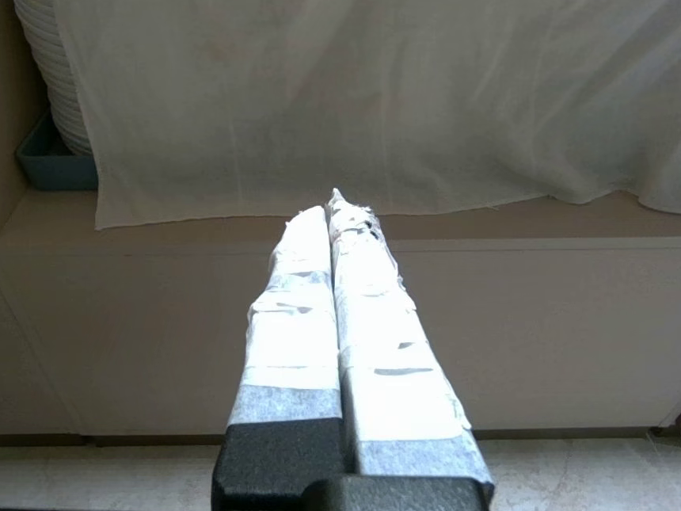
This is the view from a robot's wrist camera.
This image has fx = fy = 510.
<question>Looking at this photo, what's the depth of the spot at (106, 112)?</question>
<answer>Looks like 45 cm.</answer>
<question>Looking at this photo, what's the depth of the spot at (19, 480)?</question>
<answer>Looks like 67 cm.</answer>
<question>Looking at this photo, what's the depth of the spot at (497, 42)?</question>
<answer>Looks like 45 cm.</answer>
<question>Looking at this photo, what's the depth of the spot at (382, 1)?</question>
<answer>Looks like 42 cm.</answer>
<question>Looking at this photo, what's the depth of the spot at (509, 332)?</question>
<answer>Looks like 57 cm.</answer>
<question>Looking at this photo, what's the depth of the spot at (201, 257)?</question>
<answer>Looks like 47 cm.</answer>
